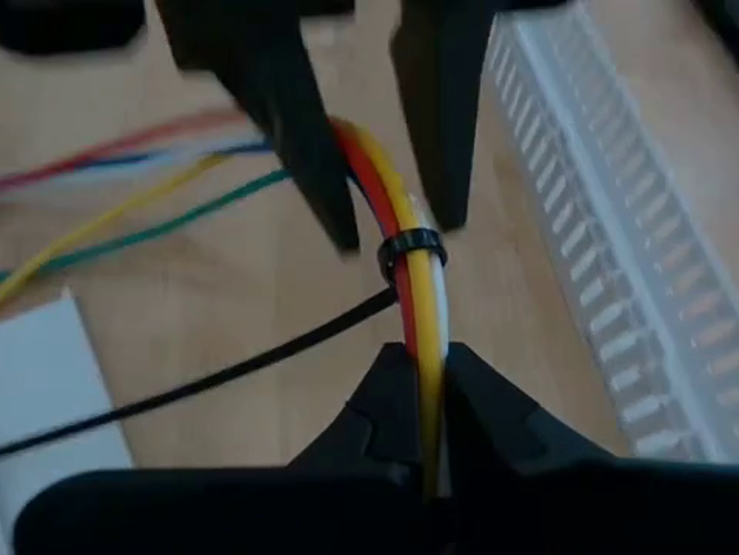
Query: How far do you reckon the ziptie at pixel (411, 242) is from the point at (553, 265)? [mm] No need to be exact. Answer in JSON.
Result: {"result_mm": 190}
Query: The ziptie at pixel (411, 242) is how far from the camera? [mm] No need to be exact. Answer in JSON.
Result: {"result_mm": 103}
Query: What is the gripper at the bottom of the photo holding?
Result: It is holding a bundle of coloured wires.
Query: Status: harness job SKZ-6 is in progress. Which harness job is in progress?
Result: SKZ-6
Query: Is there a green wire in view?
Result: Yes, a green wire runs across the left side.
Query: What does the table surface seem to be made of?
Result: Light-coloured wood.
